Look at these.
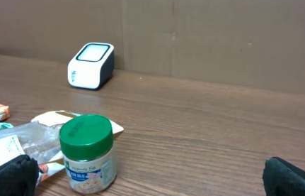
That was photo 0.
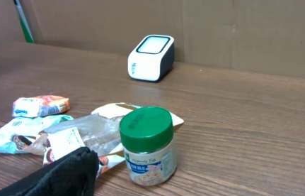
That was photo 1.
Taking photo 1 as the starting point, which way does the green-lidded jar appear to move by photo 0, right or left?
left
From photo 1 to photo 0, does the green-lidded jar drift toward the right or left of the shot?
left
